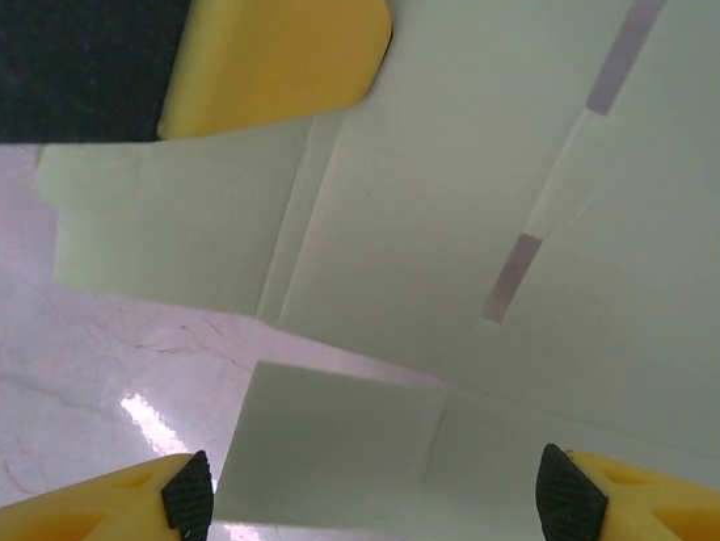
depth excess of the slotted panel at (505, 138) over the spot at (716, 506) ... 2.2 cm
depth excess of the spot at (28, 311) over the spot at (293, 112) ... 12.0 cm
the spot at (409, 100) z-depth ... 8.9 cm
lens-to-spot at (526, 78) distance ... 8.6 cm
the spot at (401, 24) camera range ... 8.7 cm
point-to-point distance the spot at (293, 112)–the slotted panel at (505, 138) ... 3.7 cm
